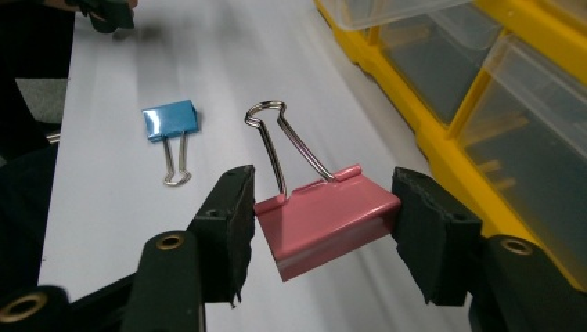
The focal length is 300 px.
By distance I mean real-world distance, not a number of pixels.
- measured distance pixel (292, 126) to pixel (220, 108): 7 centimetres.
- measured distance pixel (443, 157) to pixel (568, 255): 8 centimetres.
- measured distance pixel (488, 43) to pixel (526, 210): 9 centimetres.
